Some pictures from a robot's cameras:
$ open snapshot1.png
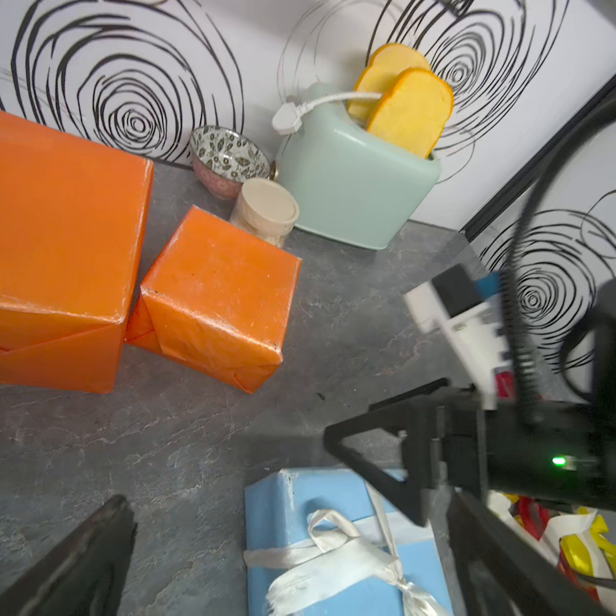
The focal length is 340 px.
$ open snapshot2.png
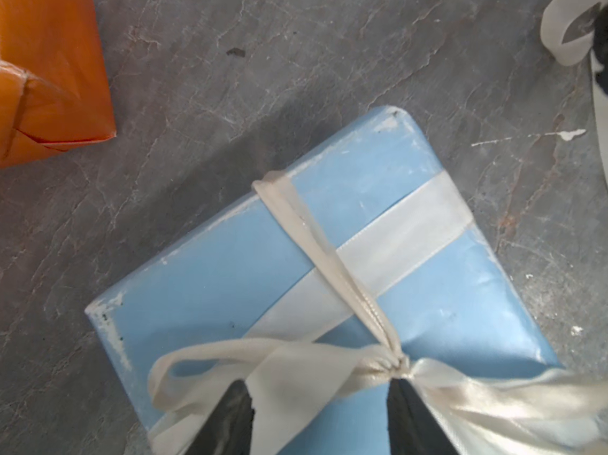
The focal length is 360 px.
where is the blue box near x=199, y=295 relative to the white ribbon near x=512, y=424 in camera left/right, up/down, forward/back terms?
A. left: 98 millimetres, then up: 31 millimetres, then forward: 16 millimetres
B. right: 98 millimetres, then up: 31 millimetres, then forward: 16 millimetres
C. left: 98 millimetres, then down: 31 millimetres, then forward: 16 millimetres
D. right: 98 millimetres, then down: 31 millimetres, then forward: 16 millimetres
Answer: A
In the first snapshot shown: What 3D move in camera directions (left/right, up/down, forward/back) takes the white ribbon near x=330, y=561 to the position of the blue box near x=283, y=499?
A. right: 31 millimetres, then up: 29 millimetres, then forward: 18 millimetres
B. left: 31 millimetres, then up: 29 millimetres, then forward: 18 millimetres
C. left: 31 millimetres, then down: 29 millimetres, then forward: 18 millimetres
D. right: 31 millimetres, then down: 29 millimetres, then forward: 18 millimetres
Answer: B
